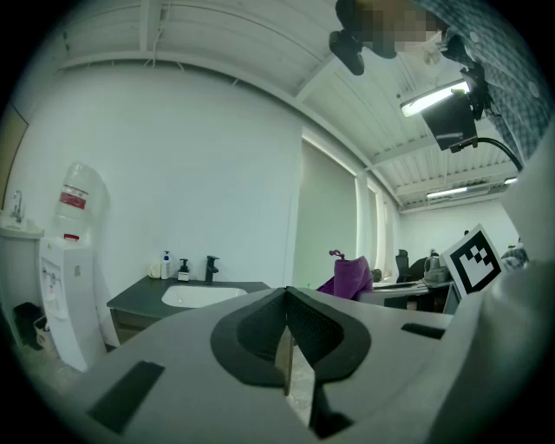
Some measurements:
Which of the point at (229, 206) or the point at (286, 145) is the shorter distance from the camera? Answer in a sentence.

In the comparison between the point at (229, 206) and the point at (286, 145), the closer to the camera is the point at (229, 206).

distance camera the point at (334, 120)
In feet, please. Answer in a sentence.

The point at (334, 120) sits 5.4 ft from the camera.

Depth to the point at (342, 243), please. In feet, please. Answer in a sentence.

The depth of the point at (342, 243) is 6.2 ft.

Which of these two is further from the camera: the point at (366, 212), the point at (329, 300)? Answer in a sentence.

Of the point at (366, 212) and the point at (329, 300), the one farther from the camera is the point at (366, 212).

